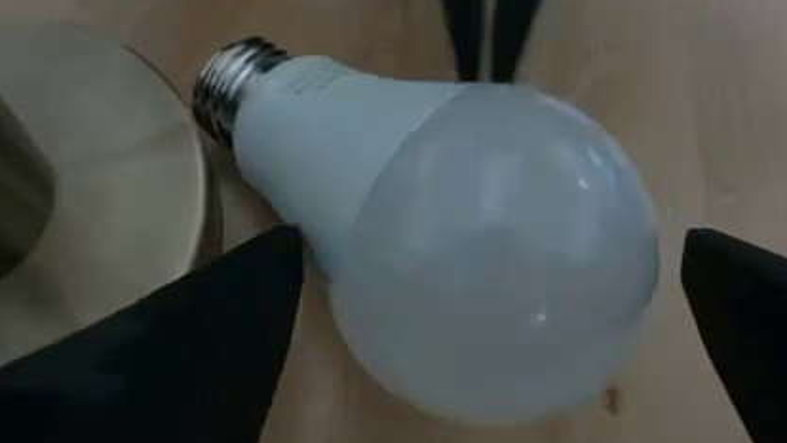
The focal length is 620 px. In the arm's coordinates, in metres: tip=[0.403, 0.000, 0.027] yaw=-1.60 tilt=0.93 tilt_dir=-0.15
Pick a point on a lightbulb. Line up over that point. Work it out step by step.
Lightbulb: pixel (459, 192)
Going straight down, the gripper lands at: (486, 247)
Error right in the image: about -0.008 m
Error up in the image: about 0.003 m
Image right, in the arm's axes = (cos(yaw), sin(yaw)) = (cos(-1.60), sin(-1.60)) = (-0.029, -1.000)
Image up, in the arm's axes = (-sin(yaw), cos(yaw)) = (1.000, -0.029)
Move = error right * image right + error up * image up = -0.008 * (-0.029, -1.000) + 0.003 * (1.000, -0.029) = (0.003, 0.008) m
New position = tip + move = (0.403, 0.000) + (0.003, 0.008) = (0.406, 0.008) m
Length of the move = sqrt(0.003^2 + 0.008^2) = 0.009 m
Lined up already (within 0.02 m)? 0.009 < 0.02, so yes
